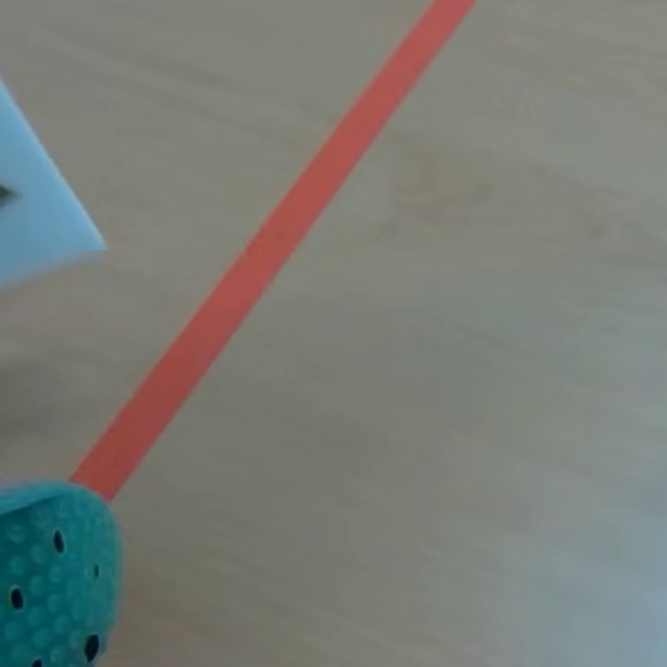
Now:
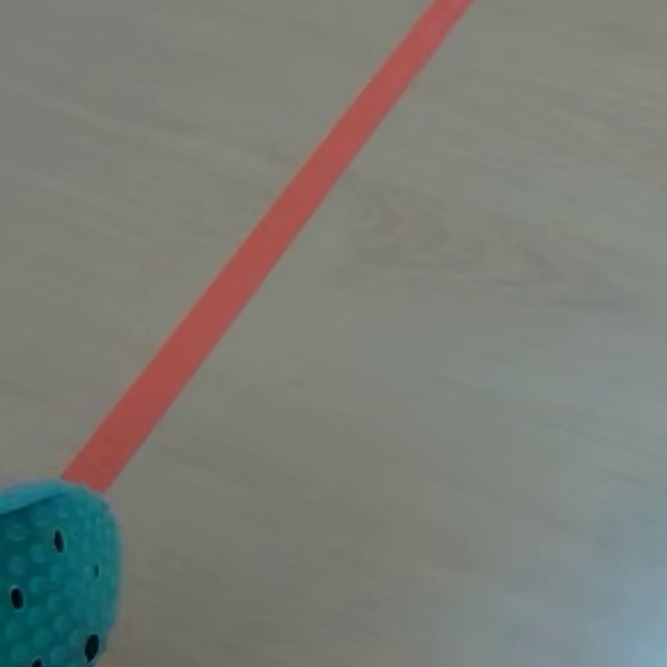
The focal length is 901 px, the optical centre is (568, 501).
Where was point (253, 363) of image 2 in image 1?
[292, 320]
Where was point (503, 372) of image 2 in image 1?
[546, 329]
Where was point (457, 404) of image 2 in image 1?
[500, 361]
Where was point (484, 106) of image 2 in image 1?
[525, 58]
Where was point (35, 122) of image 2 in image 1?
[71, 79]
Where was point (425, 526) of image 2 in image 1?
[468, 484]
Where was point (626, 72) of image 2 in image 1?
out of view
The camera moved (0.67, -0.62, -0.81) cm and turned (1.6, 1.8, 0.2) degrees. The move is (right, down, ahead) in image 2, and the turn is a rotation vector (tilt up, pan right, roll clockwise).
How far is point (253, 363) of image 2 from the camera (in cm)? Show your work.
Same point in image 1: (292, 320)
Lens distortion: small
Corrected for the turn = (292, 320) rotated by (-1.6, -1.8, -0.2) degrees = (262, 345)
Disparity in y = 345 - 363 = -18 px
Pixels from centre = 345 - 501 = -156 px
Depth = (focal length · move down - pixels from centre · move ahead) / disparity = (901 · (-0.62) - (-156) · (-0.81)) / (-18) = (-558.62 - 126.36) / (-18) = -684.98 / (-18) = 38.1 cm
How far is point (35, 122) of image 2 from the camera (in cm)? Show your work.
Same point in image 1: (71, 79)
Lens distortion: too large to triangulate
Depth ≈ 44.5 cm
